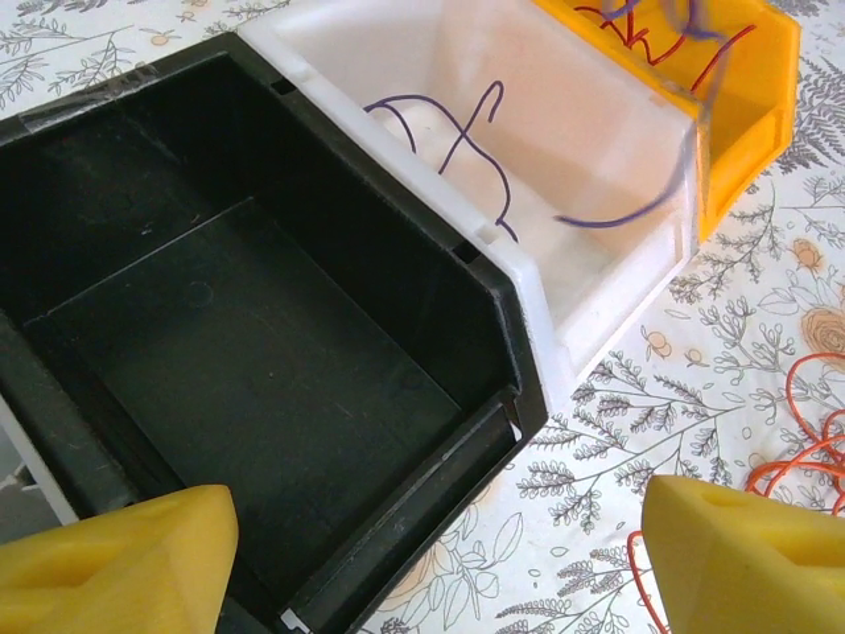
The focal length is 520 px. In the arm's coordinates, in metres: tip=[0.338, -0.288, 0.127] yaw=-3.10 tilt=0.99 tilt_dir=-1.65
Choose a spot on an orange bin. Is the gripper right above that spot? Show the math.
Orange bin: pixel (746, 135)
Going straight down, the gripper lands at: (392, 548)
Gap right in the image ~ 0.180 m
Gap up in the image ~ 0.200 m
Image right, in the arm's axes = (cos(yaw), sin(yaw)) = (cos(-3.10), sin(-3.10)) = (-0.999, -0.042)
Image up, in the arm's axes = (-sin(yaw), cos(yaw)) = (0.042, -0.999)
Move = gap right * image right + gap up * image up = 0.180 * (-0.999, -0.042) + 0.200 * (0.042, -0.999) = (-0.171, -0.207) m
New position = tip + move = (0.338, -0.288) + (-0.171, -0.207) = (0.167, -0.495) m
Length of the move = sqrt((-0.171)**2 + (-0.207)**2) = 0.268 m
Lined up (within 0.02 m)? 0.268 >= 0.02, so no
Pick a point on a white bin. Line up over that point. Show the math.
White bin: pixel (582, 141)
Going straight down, the gripper lands at: (392, 548)
Gap right in the image ~ 0.083 m
Gap up in the image ~ 0.177 m
Image right, in the arm's axes = (cos(yaw), sin(yaw)) = (cos(-3.10), sin(-3.10)) = (-0.999, -0.042)
Image up, in the arm's axes = (-sin(yaw), cos(yaw)) = (0.042, -0.999)
Move = gap right * image right + gap up * image up = 0.083 * (-0.999, -0.042) + 0.177 * (0.042, -0.999) = (-0.075, -0.180) m
New position = tip + move = (0.338, -0.288) + (-0.075, -0.180) = (0.263, -0.468) m
Length of the move = sqrt((-0.075)**2 + (-0.180)**2) = 0.195 m
Lined up to begin with (within 0.02 m)? 0.195 >= 0.02, so no
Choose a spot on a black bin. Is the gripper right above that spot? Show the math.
Black bin: pixel (239, 311)
Going straight down, the gripper lands at: (392, 548)
Gap right in the image ~ -0.065 m
Gap up in the image ~ 0.096 m
Image right, in the arm's axes = (cos(yaw), sin(yaw)) = (cos(-3.10), sin(-3.10)) = (-0.999, -0.042)
Image up, in the arm's axes = (-sin(yaw), cos(yaw)) = (0.042, -0.999)
Move = gap right * image right + gap up * image up = -0.065 * (-0.999, -0.042) + 0.096 * (0.042, -0.999) = (0.069, -0.093) m
New position = tip + move = (0.338, -0.288) + (0.069, -0.093) = (0.407, -0.381) m
Length of the move = sqrt(0.069**2 + (-0.093)**2) = 0.116 m
Lined up (within 0.02 m)? 0.116 >= 0.02, so no
